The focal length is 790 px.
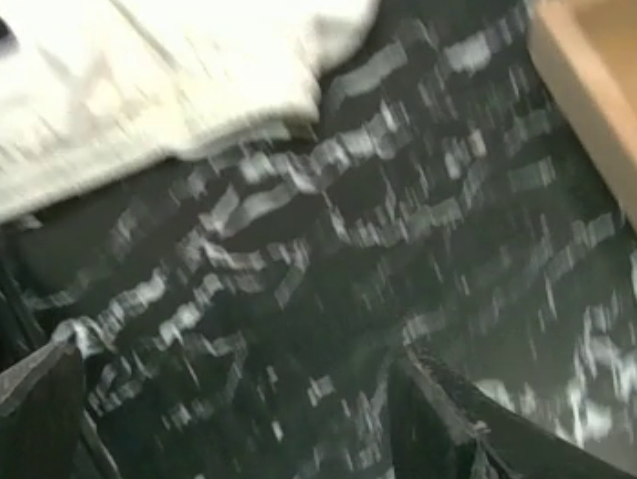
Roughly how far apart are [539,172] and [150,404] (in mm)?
281

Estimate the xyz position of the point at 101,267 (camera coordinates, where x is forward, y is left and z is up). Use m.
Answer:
(0.538, 0.151, -0.020)

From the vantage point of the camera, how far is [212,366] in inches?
19.39

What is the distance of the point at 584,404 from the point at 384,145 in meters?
0.205

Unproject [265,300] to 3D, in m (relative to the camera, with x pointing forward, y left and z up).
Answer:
(0.502, 0.034, -0.039)

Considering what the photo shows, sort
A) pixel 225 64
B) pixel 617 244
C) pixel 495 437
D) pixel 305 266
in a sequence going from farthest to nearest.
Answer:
pixel 225 64
pixel 305 266
pixel 617 244
pixel 495 437

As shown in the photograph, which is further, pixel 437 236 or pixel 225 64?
pixel 225 64

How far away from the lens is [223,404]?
481mm

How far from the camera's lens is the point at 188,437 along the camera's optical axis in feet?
1.566

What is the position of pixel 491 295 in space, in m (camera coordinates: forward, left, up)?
(0.472, -0.101, -0.033)

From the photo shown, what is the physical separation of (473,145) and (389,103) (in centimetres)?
6.5

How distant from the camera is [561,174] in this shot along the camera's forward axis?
1.615ft

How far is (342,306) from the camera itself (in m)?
0.489

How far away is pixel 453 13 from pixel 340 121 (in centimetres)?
11.0

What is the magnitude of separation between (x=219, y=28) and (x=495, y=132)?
199 mm

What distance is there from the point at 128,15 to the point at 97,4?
0.028m

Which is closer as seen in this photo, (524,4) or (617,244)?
(617,244)

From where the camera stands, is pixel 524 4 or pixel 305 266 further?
pixel 524 4

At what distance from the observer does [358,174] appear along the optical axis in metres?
0.523

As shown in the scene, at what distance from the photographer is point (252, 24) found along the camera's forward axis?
1.776ft

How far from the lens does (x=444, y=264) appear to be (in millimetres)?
486

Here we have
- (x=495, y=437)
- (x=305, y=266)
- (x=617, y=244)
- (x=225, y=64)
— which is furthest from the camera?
(x=225, y=64)

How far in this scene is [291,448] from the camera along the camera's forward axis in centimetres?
46.1
